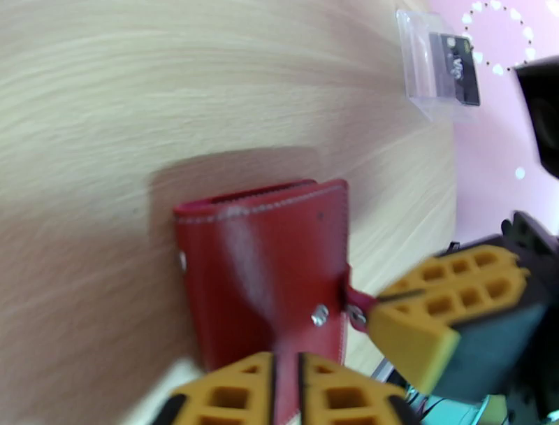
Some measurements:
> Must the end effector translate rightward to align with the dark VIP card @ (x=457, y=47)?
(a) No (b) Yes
b
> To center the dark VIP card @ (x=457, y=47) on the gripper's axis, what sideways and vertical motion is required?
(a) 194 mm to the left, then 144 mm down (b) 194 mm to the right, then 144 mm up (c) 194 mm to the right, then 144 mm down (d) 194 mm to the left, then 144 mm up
b
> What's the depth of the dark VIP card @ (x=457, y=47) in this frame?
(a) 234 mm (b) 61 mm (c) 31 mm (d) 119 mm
a
